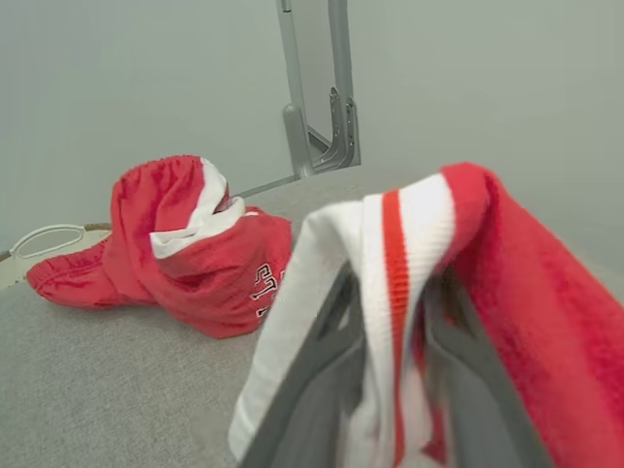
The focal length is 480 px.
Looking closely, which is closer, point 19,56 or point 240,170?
point 19,56

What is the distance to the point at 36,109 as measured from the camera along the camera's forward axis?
800mm

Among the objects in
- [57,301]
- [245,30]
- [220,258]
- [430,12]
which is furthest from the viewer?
[245,30]

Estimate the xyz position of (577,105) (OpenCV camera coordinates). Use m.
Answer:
(0.342, -0.167, 0.575)

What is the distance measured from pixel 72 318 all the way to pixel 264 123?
707 mm

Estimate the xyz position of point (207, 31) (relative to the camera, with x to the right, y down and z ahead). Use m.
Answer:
(-0.183, -0.362, 0.880)

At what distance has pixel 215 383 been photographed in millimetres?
305

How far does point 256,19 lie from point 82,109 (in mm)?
344

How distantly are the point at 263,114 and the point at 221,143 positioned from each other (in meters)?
0.106

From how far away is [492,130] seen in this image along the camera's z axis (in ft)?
2.357

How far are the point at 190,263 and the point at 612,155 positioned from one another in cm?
52.9

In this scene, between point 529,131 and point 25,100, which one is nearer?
point 529,131

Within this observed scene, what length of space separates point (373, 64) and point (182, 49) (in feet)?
1.149

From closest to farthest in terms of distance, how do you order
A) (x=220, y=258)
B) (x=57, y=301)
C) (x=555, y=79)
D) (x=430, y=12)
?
(x=220, y=258)
(x=57, y=301)
(x=555, y=79)
(x=430, y=12)

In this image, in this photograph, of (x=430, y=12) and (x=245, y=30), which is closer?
(x=430, y=12)

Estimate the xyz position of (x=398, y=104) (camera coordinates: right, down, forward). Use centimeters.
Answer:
(16.9, -25.1, 90.7)

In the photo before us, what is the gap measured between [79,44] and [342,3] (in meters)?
0.475

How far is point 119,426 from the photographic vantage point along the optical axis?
0.953 feet

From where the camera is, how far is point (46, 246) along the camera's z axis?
890 mm

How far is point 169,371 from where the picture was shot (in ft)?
1.047

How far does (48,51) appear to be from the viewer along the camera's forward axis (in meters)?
0.773

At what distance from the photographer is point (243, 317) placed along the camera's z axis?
1.081 ft

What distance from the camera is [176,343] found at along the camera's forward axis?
33.9cm
